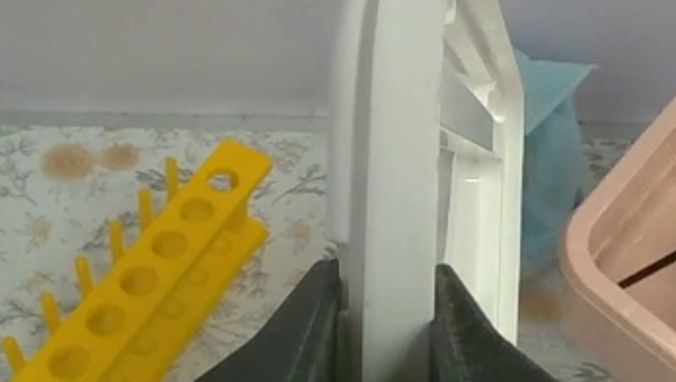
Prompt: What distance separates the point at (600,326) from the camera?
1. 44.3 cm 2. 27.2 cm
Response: 1

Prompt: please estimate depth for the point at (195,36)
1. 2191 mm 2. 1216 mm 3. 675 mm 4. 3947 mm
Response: 3

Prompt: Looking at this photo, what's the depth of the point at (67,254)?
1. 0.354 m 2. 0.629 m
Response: 2

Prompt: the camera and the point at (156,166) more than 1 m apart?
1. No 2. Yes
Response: 1

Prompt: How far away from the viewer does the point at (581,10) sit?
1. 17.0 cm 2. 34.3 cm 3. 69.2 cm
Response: 3

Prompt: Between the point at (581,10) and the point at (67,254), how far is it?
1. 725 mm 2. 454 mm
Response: 2

